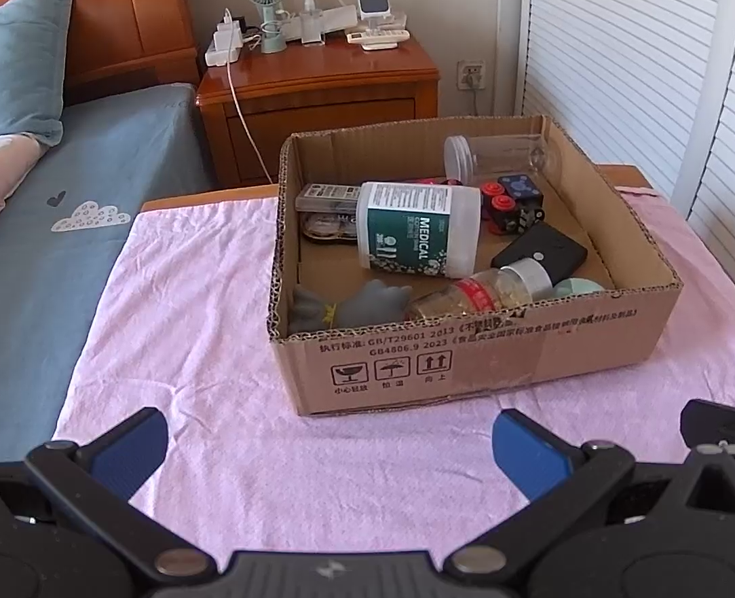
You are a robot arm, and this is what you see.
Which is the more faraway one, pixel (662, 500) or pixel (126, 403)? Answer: pixel (126, 403)
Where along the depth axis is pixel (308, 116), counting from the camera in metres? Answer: 0.94 metres
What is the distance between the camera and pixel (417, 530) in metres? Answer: 0.26 metres
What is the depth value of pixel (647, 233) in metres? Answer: 0.31 metres
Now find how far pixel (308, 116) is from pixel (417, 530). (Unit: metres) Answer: 0.85 metres
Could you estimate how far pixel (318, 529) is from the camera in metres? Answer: 0.26 metres
